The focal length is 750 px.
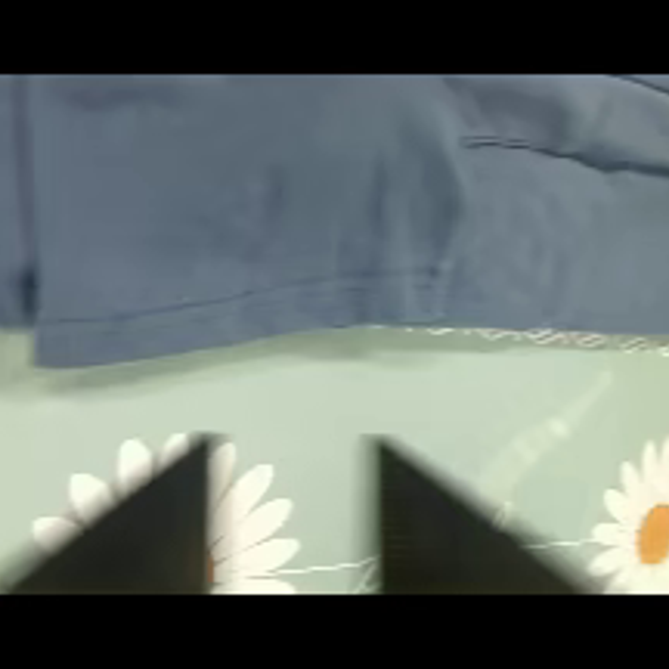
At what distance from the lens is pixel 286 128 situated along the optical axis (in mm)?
304

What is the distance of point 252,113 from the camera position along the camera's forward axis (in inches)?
11.64

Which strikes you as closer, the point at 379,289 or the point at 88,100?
the point at 88,100

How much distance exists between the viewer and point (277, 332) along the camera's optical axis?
31.2 centimetres

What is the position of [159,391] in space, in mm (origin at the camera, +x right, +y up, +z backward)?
(-68, -22, -287)

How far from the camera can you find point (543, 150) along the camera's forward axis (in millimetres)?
379

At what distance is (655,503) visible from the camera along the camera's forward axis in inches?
17.94

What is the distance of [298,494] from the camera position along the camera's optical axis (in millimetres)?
325

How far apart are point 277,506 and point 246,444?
0.032 metres

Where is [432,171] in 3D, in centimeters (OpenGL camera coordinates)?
(4.5, 7.5, -34.5)

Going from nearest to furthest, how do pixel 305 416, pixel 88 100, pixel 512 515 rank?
pixel 88 100 < pixel 305 416 < pixel 512 515

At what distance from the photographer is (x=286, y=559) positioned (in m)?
0.324

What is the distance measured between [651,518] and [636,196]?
19.3 cm

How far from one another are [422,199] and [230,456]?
5.70 inches

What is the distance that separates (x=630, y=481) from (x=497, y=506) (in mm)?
104

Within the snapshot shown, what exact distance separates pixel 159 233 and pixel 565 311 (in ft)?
0.737

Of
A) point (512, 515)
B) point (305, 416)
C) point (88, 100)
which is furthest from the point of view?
point (512, 515)

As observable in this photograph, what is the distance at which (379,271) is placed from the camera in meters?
0.336

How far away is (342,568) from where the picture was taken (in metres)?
0.340

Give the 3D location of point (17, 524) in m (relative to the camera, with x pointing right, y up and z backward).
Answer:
(-0.114, -0.069, -0.263)

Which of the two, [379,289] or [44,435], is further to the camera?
[379,289]

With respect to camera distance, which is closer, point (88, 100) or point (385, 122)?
point (88, 100)

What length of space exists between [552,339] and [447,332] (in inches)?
2.81
